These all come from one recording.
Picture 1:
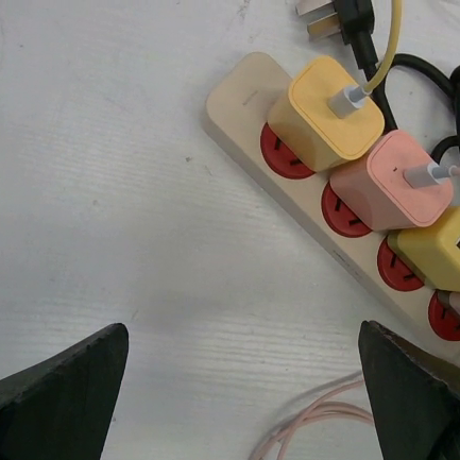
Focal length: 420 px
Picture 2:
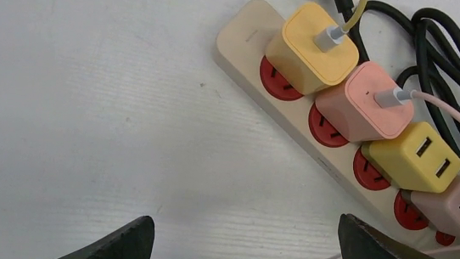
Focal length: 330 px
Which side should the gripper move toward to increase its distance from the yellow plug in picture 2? left
